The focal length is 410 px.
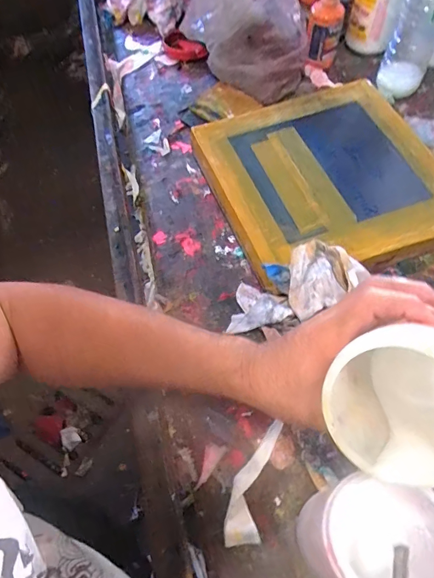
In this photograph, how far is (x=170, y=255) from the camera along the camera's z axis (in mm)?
627

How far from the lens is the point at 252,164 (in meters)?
0.644

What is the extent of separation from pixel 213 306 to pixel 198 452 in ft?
0.657

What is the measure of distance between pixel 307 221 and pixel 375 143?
0.218m

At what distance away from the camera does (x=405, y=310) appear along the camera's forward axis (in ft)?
0.910

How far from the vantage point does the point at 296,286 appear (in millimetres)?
512

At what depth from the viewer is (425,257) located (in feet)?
2.012

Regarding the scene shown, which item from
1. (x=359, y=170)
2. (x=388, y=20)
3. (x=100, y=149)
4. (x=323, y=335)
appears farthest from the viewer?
(x=388, y=20)

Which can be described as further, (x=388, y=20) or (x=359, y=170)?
(x=388, y=20)

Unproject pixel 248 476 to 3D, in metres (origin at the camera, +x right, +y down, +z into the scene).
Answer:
(0.035, 0.209, 0.431)

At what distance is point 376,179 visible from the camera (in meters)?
0.635

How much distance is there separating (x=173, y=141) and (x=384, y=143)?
1.170 feet

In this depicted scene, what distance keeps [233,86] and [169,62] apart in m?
0.181

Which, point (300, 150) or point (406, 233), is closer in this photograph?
point (406, 233)

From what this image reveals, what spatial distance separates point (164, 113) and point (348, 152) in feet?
1.182

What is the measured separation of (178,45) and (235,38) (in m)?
0.173

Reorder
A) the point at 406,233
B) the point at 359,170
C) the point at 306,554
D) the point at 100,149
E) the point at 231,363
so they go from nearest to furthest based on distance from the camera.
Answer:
the point at 231,363 → the point at 306,554 → the point at 406,233 → the point at 359,170 → the point at 100,149

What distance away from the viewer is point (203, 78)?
87.8 cm

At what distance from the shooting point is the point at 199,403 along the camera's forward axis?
0.487m

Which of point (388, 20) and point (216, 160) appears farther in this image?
point (388, 20)

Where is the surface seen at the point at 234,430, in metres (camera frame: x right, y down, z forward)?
(0.021, 0.173, 0.477)

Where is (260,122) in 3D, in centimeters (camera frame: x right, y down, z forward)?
(7.1, -27.0, 71.0)

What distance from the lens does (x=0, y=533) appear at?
0.245 meters
